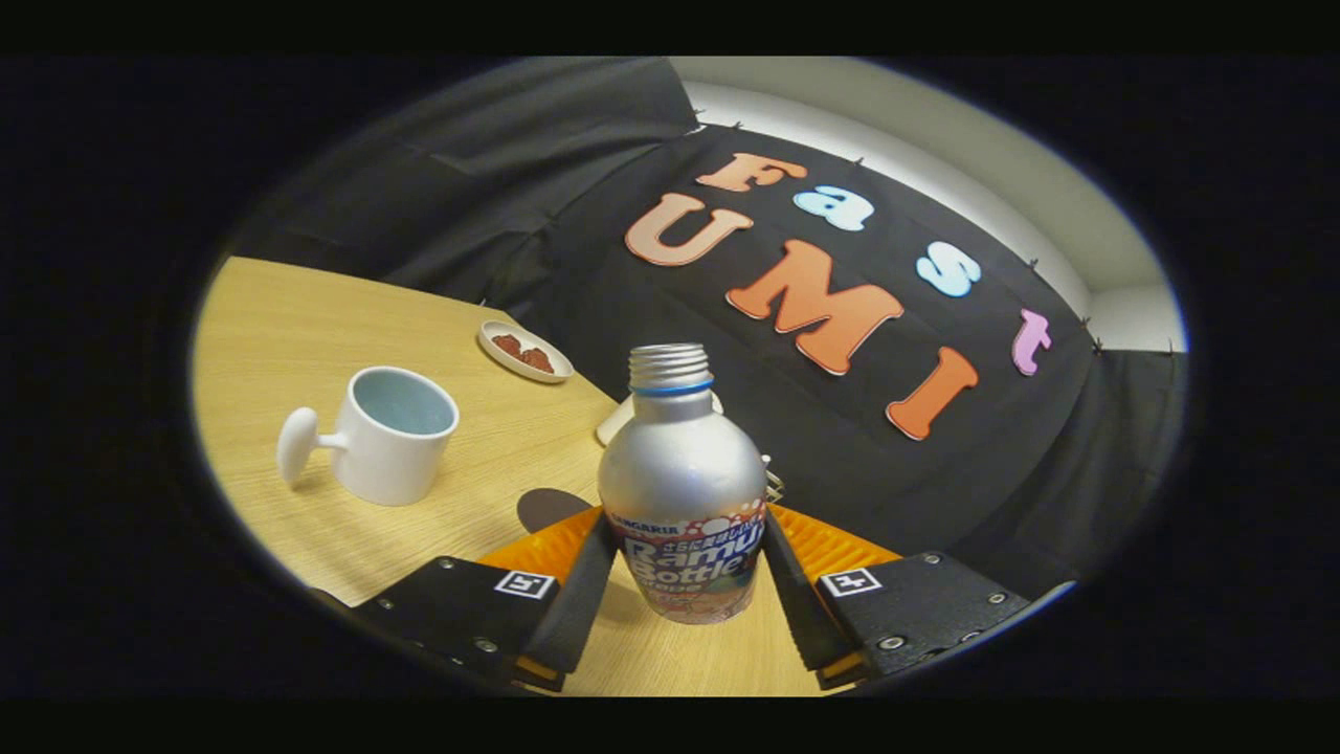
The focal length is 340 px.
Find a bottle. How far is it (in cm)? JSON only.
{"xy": [683, 492], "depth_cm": 10.1}
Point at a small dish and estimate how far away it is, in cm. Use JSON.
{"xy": [526, 351], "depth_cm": 55.5}
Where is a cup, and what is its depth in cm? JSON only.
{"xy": [393, 435], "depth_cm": 11.3}
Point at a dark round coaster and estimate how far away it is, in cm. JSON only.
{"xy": [550, 508], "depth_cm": 28.6}
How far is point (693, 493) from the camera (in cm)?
10.1
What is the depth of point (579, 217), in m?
0.760
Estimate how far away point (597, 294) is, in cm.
80.6
